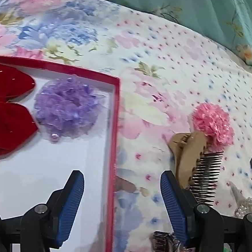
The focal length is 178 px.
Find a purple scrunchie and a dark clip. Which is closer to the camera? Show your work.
Purple scrunchie: at (67, 107), depth ≈ 19.6 cm
Dark clip: at (163, 249), depth ≈ 16.6 cm
Comparison: 16.6 < 19.6
Closer to the camera: dark clip
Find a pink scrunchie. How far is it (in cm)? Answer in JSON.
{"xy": [213, 121], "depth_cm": 26.4}
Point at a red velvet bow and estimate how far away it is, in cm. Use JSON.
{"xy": [5, 110], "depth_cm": 17.2}
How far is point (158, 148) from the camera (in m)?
0.24
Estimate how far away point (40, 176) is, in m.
0.17
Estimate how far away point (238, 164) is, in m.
0.27
